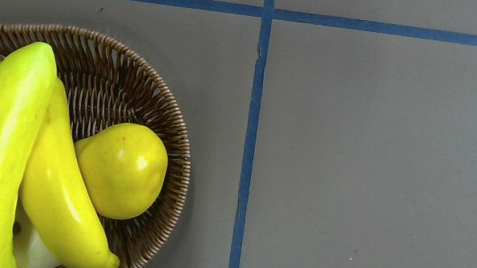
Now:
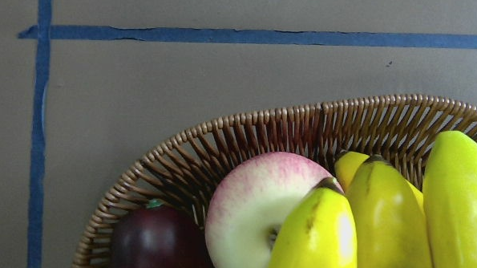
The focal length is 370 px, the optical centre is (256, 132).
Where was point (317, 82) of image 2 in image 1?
[45, 17]
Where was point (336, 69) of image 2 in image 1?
[61, 9]
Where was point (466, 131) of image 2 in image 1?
[118, 59]
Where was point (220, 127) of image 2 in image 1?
out of view
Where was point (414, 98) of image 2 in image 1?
[70, 28]
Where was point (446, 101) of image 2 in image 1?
[91, 32]
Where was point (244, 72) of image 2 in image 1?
out of view
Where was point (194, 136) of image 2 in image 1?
out of view
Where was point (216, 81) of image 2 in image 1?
out of view
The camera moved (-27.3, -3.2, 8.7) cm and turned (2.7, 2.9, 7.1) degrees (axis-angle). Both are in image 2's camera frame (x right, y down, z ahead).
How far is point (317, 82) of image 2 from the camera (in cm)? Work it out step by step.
In image 1: (45, 17)
Lens distortion: small
With the camera's turn undone = (45, 17) rotated by (-2.7, -2.9, -7.1) degrees = (10, 61)
Parallax in x = 10 − 317 = -307 px
Pixels from centre = 10 − 256 = -246 px
Depth = (focal length × move right − pixels from centre × move ahead) ÷ parallax = (370 × (-27.3) − (-246) × 8.7) ÷ (-307) = (-10101 − (-2140.2)) ÷ (-307) = -7960.8 ÷ (-307) = 25.9 cm
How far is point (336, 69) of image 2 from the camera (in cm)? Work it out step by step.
In image 1: (61, 9)
Lens distortion: small
With the camera's turn undone = (61, 9) rotated by (-2.7, -2.9, -7.1) degrees = (26, 51)
Parallax in x = 26 − 336 = -310 px
Pixels from centre = 26 − 256 = -230 px
Depth = (focal length × move right − pixels from centre × move ahead) ÷ parallax = (370 × (-27.3) − (-230) × 8.7) ÷ (-310) = (-10101 − (-2001)) ÷ (-310) = -8100 ÷ (-310) = 26.1 cm
